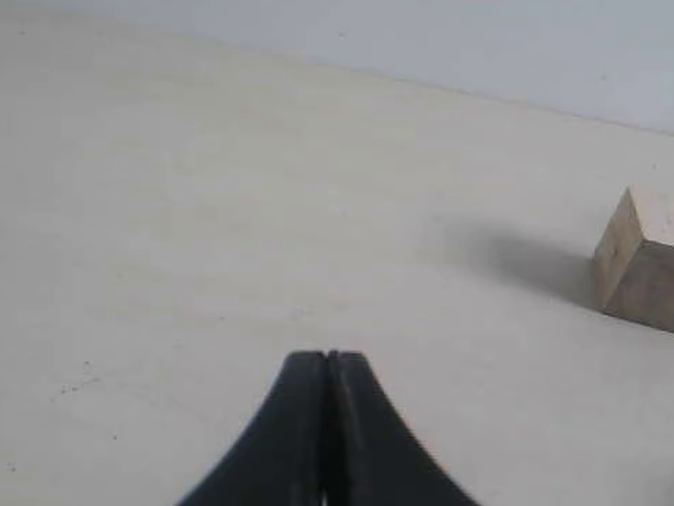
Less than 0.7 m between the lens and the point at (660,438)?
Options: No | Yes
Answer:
Yes
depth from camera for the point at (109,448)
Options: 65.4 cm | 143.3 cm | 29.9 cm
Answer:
29.9 cm
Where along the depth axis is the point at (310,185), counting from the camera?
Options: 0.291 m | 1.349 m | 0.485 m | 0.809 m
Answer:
0.485 m
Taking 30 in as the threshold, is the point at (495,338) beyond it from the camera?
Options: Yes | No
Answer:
No
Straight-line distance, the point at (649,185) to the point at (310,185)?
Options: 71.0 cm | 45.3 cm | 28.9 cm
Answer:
28.9 cm
